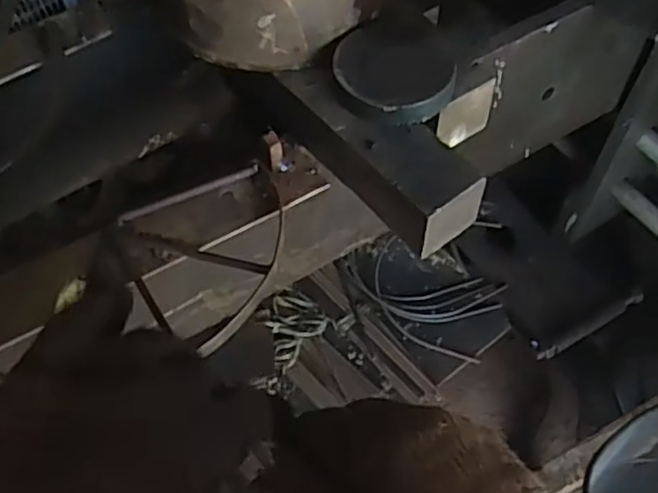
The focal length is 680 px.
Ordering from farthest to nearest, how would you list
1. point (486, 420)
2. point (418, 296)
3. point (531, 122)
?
point (486, 420) → point (418, 296) → point (531, 122)

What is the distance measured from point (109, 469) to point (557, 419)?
1239 mm

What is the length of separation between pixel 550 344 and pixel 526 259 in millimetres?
145

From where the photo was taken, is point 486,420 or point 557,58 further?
point 486,420

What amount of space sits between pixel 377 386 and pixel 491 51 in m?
0.567

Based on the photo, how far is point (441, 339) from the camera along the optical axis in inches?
40.27

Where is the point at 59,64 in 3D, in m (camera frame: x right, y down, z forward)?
(-0.218, -0.147, 0.555)

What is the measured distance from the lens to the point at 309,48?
46.2 cm

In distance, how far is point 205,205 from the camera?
463 mm

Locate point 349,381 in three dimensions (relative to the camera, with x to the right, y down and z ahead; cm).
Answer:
(2.9, 19.1, 96.4)

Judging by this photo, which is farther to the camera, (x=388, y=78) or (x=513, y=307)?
(x=513, y=307)

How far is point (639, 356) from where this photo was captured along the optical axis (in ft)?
3.730

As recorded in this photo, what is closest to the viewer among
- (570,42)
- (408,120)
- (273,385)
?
(408,120)

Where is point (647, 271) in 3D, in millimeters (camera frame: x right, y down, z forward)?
(521, 41, 1114)

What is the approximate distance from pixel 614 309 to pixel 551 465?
0.335 metres

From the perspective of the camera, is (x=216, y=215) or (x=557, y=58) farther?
(x=557, y=58)

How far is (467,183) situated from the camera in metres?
0.415

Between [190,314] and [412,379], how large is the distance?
0.474 m

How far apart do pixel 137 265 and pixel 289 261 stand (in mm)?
200

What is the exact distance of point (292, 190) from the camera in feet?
1.531

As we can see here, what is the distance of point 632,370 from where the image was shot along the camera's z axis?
115.2 cm

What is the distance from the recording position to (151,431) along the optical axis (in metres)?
0.250

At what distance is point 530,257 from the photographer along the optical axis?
1.077 metres
